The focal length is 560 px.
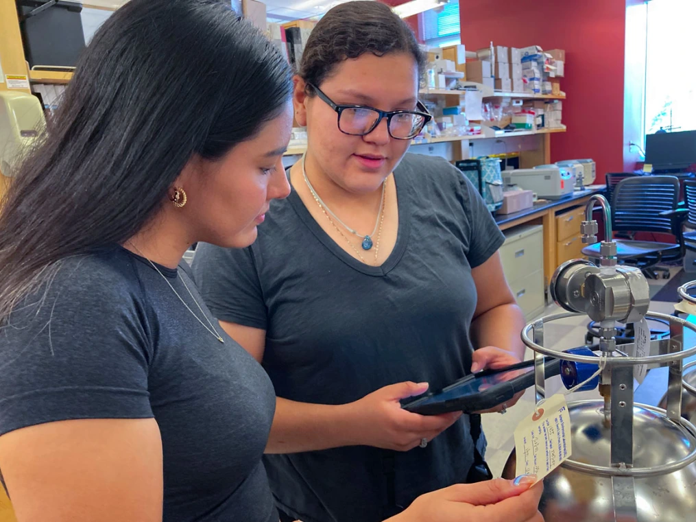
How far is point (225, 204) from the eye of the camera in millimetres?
743

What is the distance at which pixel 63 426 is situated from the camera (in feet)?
1.78

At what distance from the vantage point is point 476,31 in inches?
273

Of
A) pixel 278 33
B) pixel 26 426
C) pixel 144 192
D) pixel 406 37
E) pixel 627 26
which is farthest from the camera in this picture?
pixel 627 26

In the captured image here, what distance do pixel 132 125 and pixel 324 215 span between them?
19.1 inches

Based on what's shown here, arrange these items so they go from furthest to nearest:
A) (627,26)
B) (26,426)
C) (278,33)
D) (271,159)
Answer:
(627,26) > (278,33) > (271,159) > (26,426)

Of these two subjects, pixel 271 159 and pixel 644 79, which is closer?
pixel 271 159

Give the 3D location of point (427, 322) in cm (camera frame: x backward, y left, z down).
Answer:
(-104, -15, 12)

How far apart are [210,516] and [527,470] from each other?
0.42 m

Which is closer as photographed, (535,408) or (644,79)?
(535,408)

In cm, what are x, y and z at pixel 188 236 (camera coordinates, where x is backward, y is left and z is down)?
(-77, 22, -3)

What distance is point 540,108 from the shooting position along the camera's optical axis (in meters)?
6.22

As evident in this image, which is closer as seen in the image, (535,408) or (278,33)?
(535,408)

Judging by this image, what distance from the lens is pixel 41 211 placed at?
0.64 meters

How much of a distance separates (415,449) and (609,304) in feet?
1.92

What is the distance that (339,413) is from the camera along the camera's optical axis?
3.16 feet

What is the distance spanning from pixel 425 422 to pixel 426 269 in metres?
0.29

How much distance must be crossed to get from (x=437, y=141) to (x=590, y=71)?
2943 mm

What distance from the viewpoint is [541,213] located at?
4.52 meters

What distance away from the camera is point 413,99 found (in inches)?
40.8

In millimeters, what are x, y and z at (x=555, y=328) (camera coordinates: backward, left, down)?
(-4276, -1607, 525)

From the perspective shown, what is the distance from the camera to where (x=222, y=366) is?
740mm

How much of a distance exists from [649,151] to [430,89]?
333 cm
